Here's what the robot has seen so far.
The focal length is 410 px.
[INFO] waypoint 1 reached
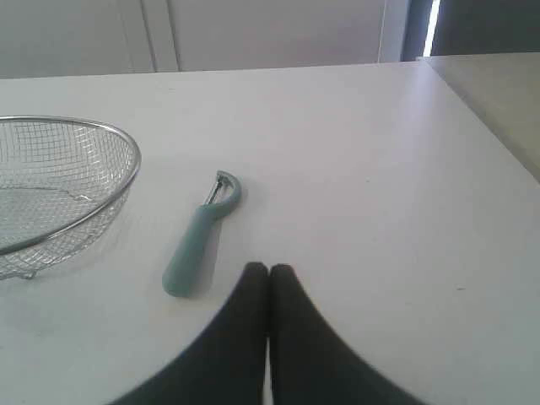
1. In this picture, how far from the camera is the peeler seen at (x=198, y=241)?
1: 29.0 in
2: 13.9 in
2
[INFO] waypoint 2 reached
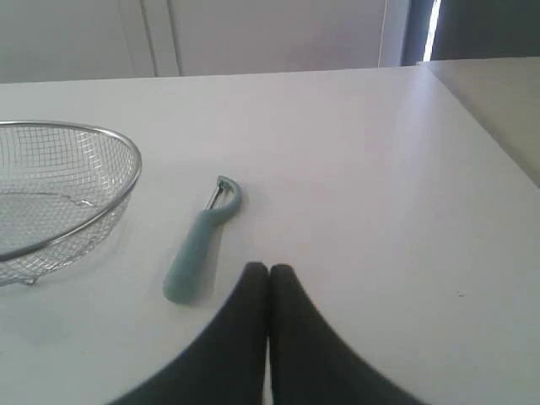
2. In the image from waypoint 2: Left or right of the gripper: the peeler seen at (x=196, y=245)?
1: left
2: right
1
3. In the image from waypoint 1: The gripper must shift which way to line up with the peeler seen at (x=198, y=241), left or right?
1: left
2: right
1
